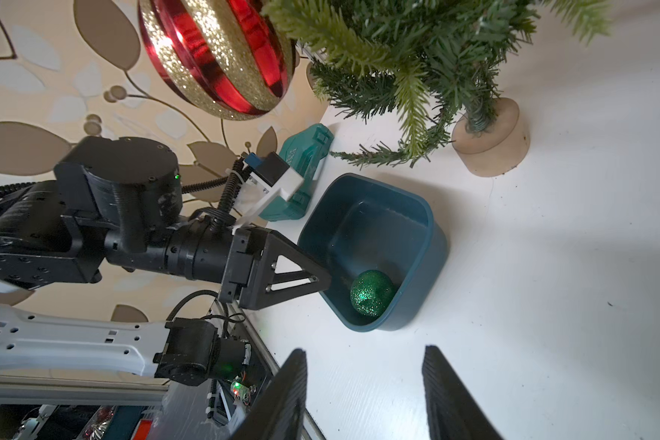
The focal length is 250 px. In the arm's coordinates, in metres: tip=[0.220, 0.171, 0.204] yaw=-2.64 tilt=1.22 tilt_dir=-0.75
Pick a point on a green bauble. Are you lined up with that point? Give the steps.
Green bauble: at (371, 289)
Going straight down, the gripper lands at: (509, 397)
Error right in the picture ≈ -0.110 m
Error up in the picture ≈ 0.106 m
Picture right, in the arm's axes = (cos(yaw), sin(yaw)) = (cos(-2.64), sin(-2.64)) = (-0.877, -0.481)
Picture up, in the arm's axes = (-sin(yaw), cos(yaw)) = (0.481, -0.877)
Move = error right × picture right + error up × picture up = -0.110 × (-0.877, -0.481) + 0.106 × (0.481, -0.877) = (0.147, -0.040) m
Goal = tip + move = (0.220, 0.171) + (0.147, -0.040) = (0.367, 0.131) m
Length of the move = √(0.147² + (-0.040)²) = 0.152 m
Lined up (within 0.02 m)? 0.152 ≥ 0.02, so no
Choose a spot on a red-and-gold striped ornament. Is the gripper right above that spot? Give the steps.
Red-and-gold striped ornament: at (219, 55)
Going straight down, the gripper lands at: (509, 397)
Error right in the picture ≈ -0.019 m
Error up in the picture ≈ 0.119 m
Picture right, in the arm's axes = (cos(yaw), sin(yaw)) = (cos(-2.64), sin(-2.64)) = (-0.877, -0.481)
Picture up, in the arm's axes = (-sin(yaw), cos(yaw)) = (0.481, -0.877)
Move = error right × picture right + error up × picture up = -0.019 × (-0.877, -0.481) + 0.119 × (0.481, -0.877) = (0.074, -0.095) m
Goal = tip + move = (0.220, 0.171) + (0.074, -0.095) = (0.294, 0.076) m
Length of the move = √(0.074² + (-0.095)²) = 0.120 m
Lined up (within 0.02 m)? 0.120 ≥ 0.02, so no
